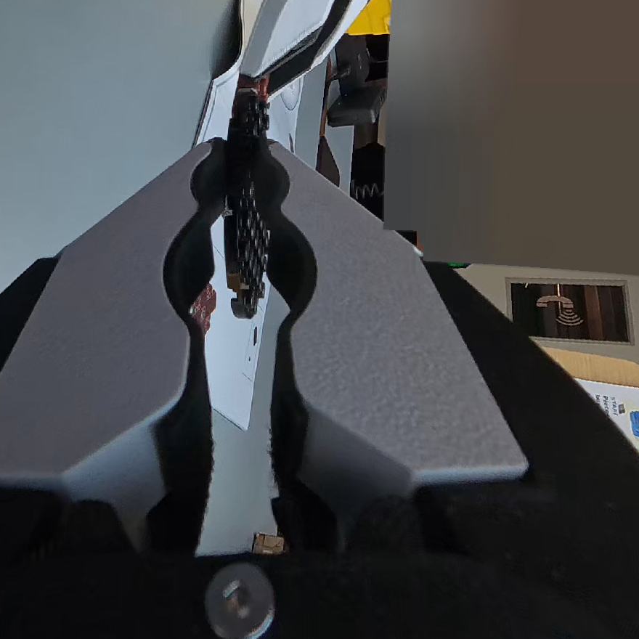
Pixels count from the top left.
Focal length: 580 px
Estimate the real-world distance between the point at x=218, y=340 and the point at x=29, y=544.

35.7 cm.

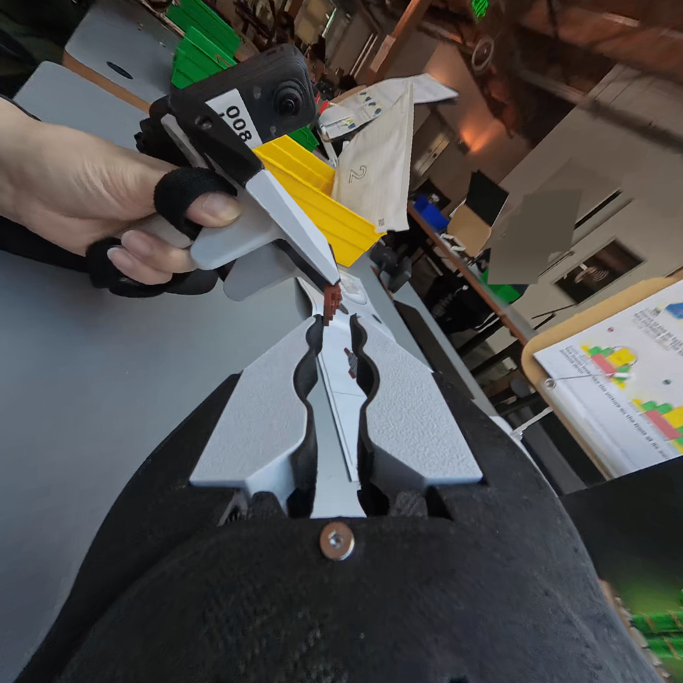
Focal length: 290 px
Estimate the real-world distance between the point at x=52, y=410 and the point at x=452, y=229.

242.1 cm.

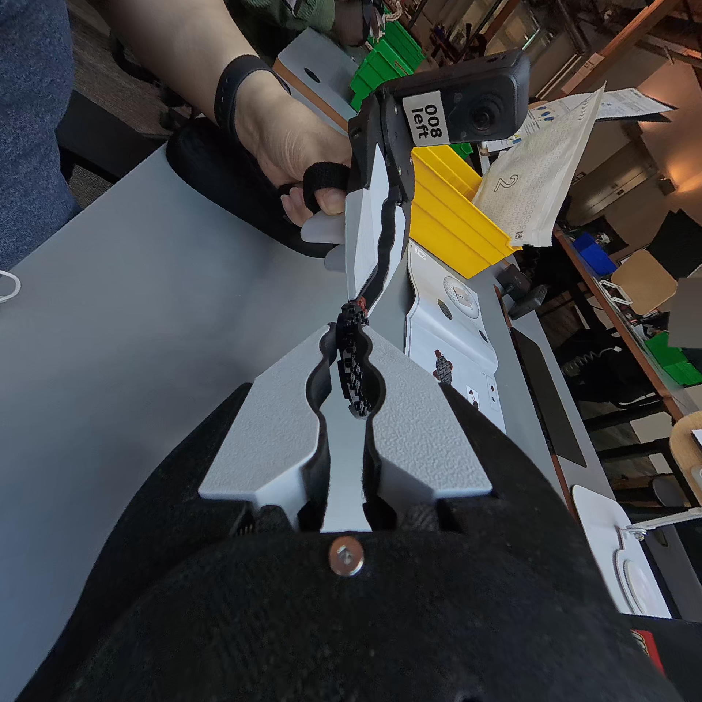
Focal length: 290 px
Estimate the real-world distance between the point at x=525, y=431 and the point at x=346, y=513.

32.1 cm.

